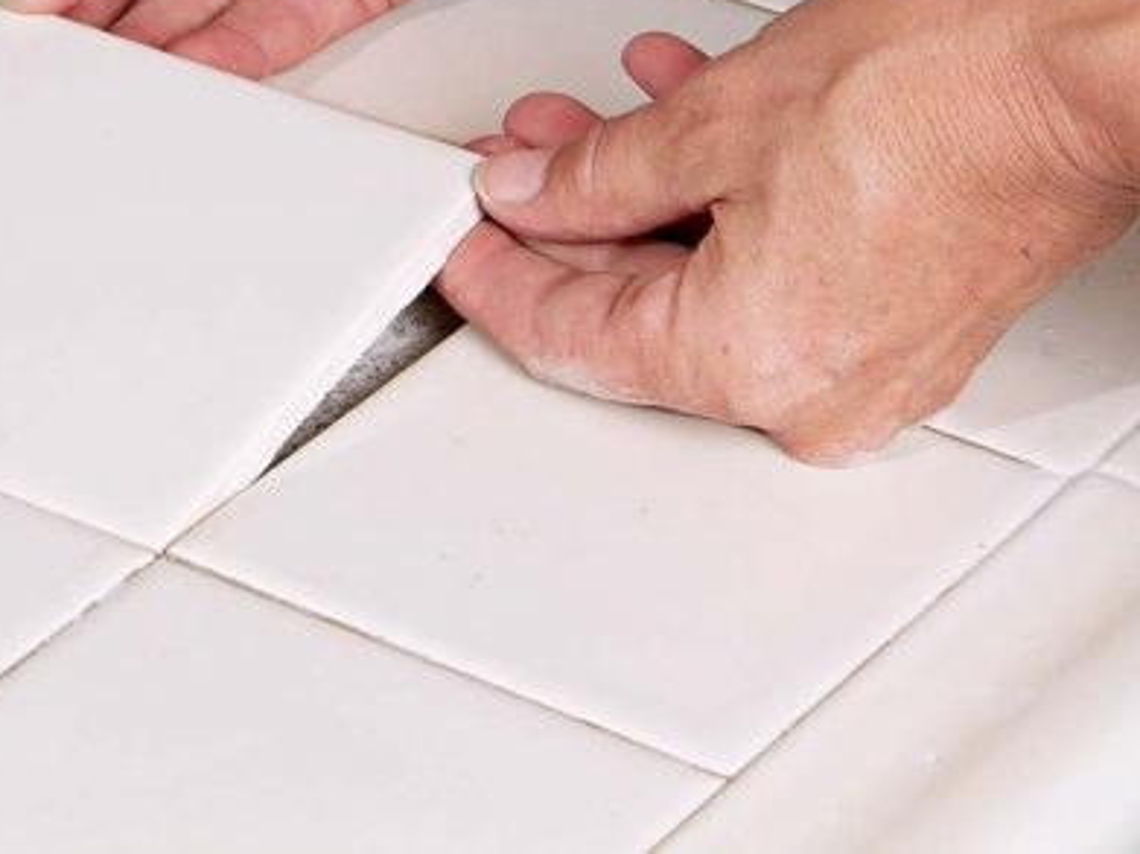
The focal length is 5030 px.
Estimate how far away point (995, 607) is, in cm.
83.2
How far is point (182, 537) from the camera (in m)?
0.84
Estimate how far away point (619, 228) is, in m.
0.87
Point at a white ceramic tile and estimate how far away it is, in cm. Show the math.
Position in the image: (610, 546)
Endpoints: (208, 523), (966, 569)
Span in pixels = √((966 - 208)² + (569 - 523)²) = 759 px
True span ≈ 12.7 cm
Depth = focal length · true span / span in pixels = 5030 · 12.7 / 759 = 84.2 cm
